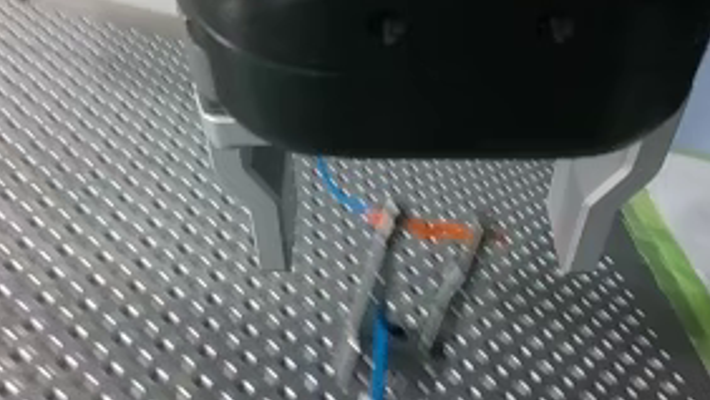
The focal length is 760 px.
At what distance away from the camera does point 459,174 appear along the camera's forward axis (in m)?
0.617

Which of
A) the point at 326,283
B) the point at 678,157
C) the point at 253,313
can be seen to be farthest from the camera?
the point at 678,157

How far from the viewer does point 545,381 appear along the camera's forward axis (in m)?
0.424

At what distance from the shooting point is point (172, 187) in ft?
1.605

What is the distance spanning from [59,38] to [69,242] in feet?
0.901

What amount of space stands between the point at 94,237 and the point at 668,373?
1.139 ft

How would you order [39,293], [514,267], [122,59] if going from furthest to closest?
[122,59], [514,267], [39,293]

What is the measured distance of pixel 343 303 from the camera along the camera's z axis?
0.435m

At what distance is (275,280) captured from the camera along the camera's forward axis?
43.7 centimetres

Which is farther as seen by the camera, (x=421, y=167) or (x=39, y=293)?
(x=421, y=167)

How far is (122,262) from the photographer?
41.5 cm

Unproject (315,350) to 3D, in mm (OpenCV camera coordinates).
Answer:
(-20, 79, 397)

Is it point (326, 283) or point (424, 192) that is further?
point (424, 192)

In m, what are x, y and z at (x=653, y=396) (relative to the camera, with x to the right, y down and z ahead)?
(0.173, 0.114, 0.440)

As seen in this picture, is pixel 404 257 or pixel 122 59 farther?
pixel 122 59

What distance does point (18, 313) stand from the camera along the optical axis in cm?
36.7

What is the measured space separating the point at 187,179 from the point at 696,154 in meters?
0.593

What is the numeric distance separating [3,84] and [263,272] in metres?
0.251

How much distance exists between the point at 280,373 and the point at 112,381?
7.9cm

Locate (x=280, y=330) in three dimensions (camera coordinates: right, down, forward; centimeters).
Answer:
(-3.9, 6.9, 40.2)

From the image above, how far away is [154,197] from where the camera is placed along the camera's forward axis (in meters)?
0.474

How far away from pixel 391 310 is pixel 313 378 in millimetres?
78

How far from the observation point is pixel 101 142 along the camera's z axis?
1.684 feet
